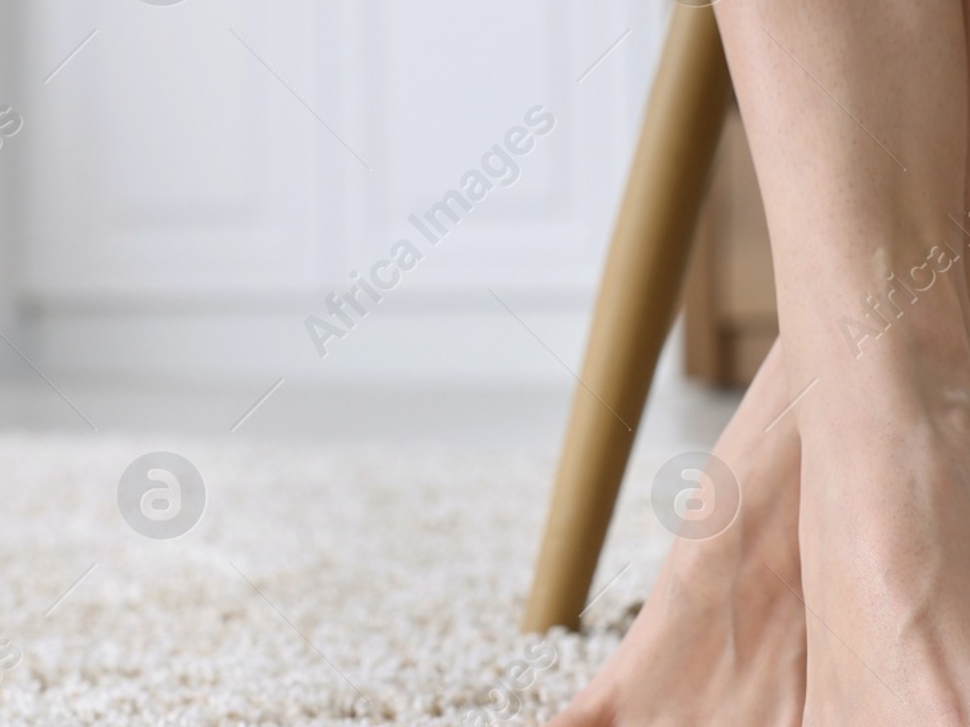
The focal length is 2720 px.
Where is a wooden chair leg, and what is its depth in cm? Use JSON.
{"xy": [633, 311], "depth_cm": 104.0}
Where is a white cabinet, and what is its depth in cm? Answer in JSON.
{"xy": [308, 38], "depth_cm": 290.6}
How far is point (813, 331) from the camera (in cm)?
83.2
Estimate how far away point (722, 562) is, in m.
0.910
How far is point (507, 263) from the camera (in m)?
2.814
